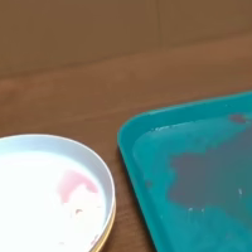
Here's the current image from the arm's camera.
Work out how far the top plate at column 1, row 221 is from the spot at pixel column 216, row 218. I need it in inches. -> 7 in
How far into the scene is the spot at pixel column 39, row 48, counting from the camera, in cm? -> 60 cm
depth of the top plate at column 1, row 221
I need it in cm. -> 33 cm
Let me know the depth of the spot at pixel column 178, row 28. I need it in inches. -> 25 in
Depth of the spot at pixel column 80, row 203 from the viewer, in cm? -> 33 cm
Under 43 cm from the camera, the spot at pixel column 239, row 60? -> No
